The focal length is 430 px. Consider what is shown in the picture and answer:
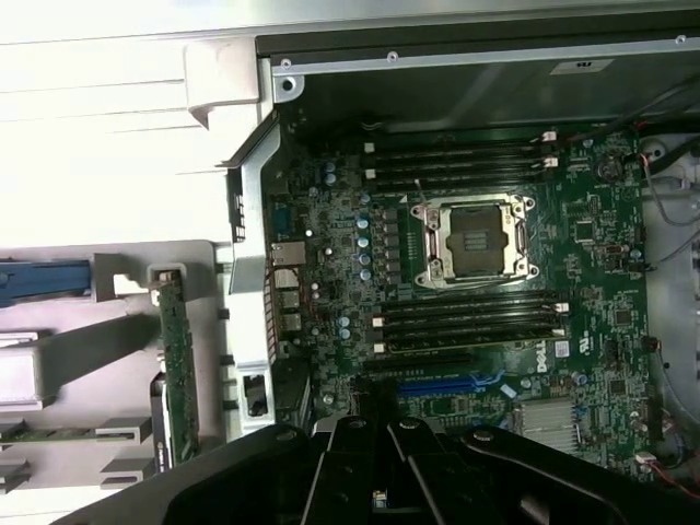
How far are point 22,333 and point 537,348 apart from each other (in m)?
0.425

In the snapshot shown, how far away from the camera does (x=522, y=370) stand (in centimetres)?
35.6

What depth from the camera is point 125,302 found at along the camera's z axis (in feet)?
1.194

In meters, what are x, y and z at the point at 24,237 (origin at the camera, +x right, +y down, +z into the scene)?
(-0.280, -0.026, 0.367)

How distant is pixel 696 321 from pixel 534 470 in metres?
0.387

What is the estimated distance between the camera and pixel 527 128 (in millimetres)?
344

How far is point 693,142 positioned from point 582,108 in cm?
13.1

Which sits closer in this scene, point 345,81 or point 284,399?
point 345,81

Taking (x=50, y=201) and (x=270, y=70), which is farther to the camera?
(x=50, y=201)

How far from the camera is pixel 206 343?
0.367 metres

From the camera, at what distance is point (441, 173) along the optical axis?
0.347 m

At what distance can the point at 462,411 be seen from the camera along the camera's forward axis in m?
0.356

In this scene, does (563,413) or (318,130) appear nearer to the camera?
(318,130)

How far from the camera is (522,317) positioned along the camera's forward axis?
34.9 centimetres

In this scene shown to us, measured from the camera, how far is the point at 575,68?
24.3 cm

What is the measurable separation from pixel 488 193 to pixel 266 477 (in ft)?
1.008

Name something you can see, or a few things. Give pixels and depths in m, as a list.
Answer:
- board (492, 283): 0.350 m
- gpu (175, 361): 0.302 m

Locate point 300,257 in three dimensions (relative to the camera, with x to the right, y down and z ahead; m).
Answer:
(-0.036, -0.008, 0.320)
